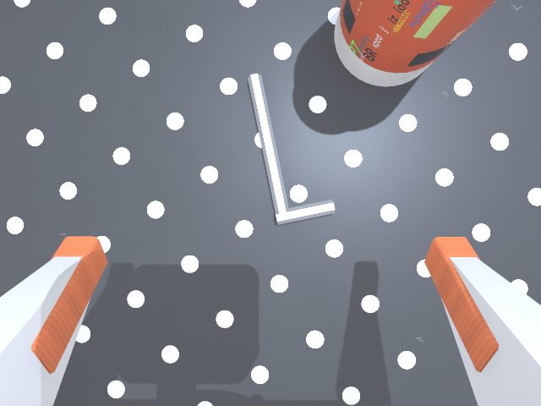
Operator: Compute the distance along the gripper's forward axis from the finger tips to the hex key @ (274, 162). I need it in cm.
Robot: 5.6 centimetres more.
Operator: What's the lateral misalignment of the hex key @ (274, 162) relative to the jaws? I need it in cm.
Robot: 0.3 centimetres right or so.
Operator: What's the approach-axis offset to the spot at (521, 275) from the fingertips? I need it in cm.
Robot: About 2.8 centimetres along the axis.
Operator: Say the depth of the spot at (523, 278). I need it in cm.
Robot: It's 14.7 centimetres away.
Operator: How far ahead of the fingertips is the spot at (230, 260), measured along the gripper's pointing direction? I need it in cm.
Robot: About 3.5 centimetres, forward only.
